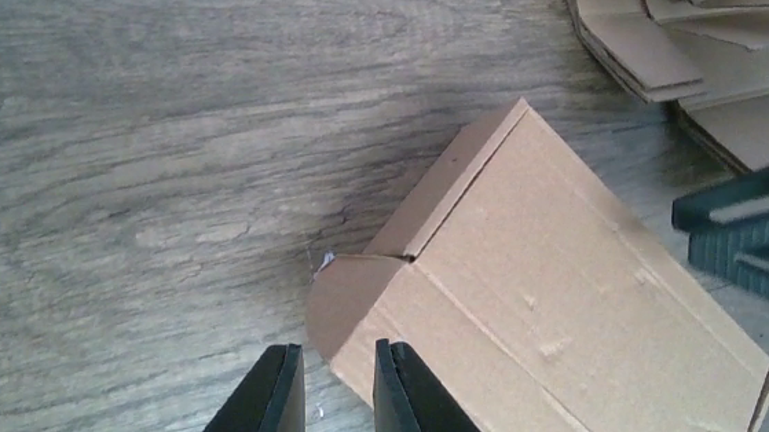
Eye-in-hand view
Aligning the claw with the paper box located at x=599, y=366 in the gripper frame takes 10.7 centimetres right and 9.1 centimetres down.
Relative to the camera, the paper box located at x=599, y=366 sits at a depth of 21.9 centimetres.
